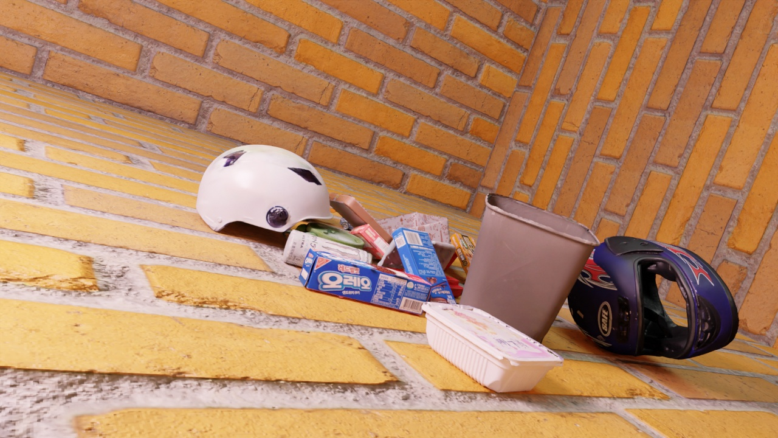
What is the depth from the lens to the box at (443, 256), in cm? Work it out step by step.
Edges: (382, 257), (462, 290)
Real size across the view ≈ 17.2 cm
Apparent size = √((462 − 382)² + (290 − 257)²) = 87 px
Focal length ≈ 560 px
Distance = focal length × real size / apparent size = 560 × 17.2 / 87 = 110.7 cm
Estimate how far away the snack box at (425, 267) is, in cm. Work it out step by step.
Edges: (406, 228), (436, 302)
Real size across the view ≈ 14.3 cm
Apparent size = √((436 − 406)² + (302 − 228)²) = 80 px
Distance = focal length × real size / apparent size = 560 × 14.3 / 80 = 100.1 cm
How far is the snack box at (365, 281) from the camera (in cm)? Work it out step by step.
Edges: (301, 267), (428, 299)
Real size across the view ≈ 20.9 cm
Apparent size = √((428 − 301)² + (299 − 267)²) = 131 px
Distance = focal length × real size / apparent size = 560 × 20.9 / 131 = 89.3 cm
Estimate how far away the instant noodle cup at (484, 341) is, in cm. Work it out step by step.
Edges: (422, 305), (544, 376)
Real size across the view ≈ 19.2 cm
Apparent size = √((544 − 422)² + (376 − 305)²) = 141 px
Distance = focal length × real size / apparent size = 560 × 19.2 / 141 = 76.3 cm
